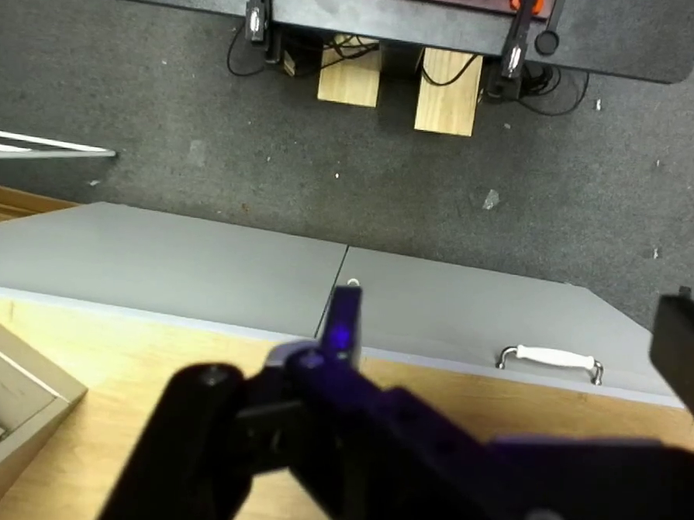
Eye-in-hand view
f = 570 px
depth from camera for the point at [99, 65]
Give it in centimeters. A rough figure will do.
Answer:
The depth is 142 centimeters.
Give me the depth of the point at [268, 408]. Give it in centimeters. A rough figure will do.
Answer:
Looks like 11 centimeters.
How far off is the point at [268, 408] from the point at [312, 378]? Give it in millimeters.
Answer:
The distance is about 10 millimeters.
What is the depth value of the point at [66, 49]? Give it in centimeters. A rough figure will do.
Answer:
The camera is 142 centimeters from the point at [66, 49].
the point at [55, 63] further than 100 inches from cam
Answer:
no
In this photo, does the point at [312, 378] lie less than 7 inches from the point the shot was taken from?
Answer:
yes
